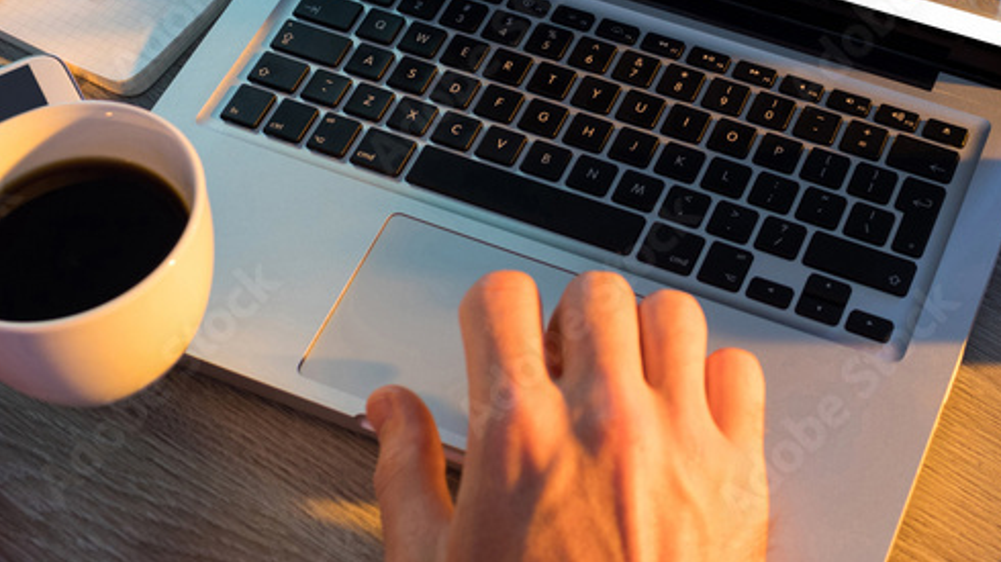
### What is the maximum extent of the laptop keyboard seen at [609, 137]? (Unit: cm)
~25.5 centimeters

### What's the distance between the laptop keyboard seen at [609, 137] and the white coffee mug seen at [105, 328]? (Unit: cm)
~21.1 centimeters

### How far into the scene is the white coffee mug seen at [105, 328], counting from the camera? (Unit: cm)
~56.4 centimeters

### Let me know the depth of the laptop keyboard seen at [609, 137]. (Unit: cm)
~71.2 centimeters

